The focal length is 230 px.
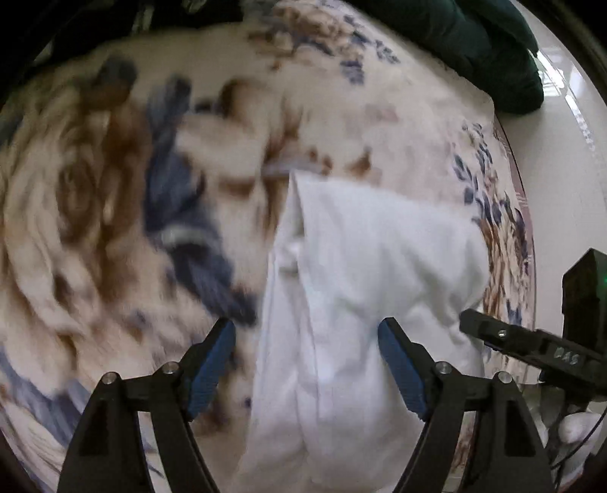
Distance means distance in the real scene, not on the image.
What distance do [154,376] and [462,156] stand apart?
0.356m

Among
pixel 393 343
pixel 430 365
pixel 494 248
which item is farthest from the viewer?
pixel 494 248

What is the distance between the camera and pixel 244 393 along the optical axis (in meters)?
0.108

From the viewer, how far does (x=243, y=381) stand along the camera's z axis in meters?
0.109

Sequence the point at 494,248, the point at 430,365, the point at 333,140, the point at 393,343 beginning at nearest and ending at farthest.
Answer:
the point at 430,365 → the point at 393,343 → the point at 333,140 → the point at 494,248

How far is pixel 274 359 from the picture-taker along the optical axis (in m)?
0.115

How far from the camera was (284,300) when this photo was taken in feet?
0.400

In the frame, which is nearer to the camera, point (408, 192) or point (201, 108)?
point (201, 108)

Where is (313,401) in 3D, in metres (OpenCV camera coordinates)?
(0.005, 0.085, 0.116)

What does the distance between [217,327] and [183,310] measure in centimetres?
2.1

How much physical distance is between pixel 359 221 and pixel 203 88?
0.443 feet

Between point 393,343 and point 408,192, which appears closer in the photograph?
point 393,343

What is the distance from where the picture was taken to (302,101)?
0.141 m

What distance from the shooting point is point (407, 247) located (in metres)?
0.140

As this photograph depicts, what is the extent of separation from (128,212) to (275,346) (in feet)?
0.346

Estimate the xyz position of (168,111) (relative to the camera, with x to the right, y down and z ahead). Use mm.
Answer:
(-82, -87, 103)

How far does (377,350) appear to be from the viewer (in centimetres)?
13.0

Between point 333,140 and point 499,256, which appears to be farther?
point 499,256

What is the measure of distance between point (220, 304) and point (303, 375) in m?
0.060

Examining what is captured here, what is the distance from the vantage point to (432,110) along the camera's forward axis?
0.216 m

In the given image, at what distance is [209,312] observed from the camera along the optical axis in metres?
0.107

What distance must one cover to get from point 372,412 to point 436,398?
0.271 ft

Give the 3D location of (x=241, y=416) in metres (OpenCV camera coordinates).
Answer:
(-0.036, 0.092, 0.106)
